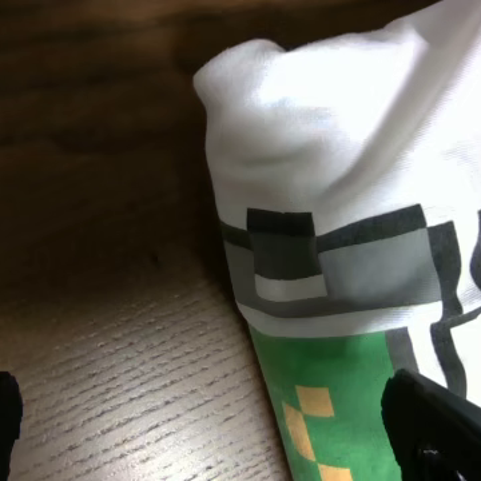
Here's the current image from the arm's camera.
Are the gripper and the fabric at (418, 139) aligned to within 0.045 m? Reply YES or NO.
NO.

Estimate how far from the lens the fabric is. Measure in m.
Approx. 0.123 m.

